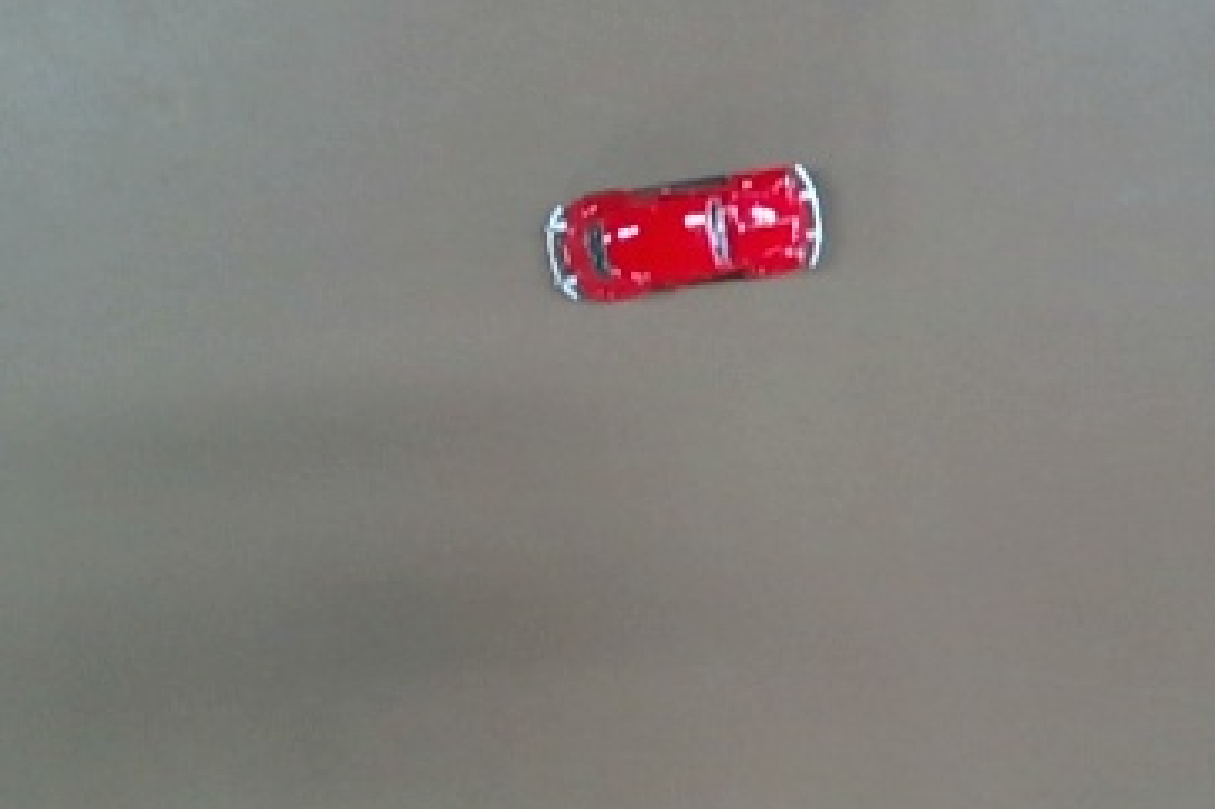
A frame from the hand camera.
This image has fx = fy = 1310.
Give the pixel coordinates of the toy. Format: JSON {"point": [683, 233]}
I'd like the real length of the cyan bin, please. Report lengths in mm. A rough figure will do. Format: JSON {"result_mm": null}
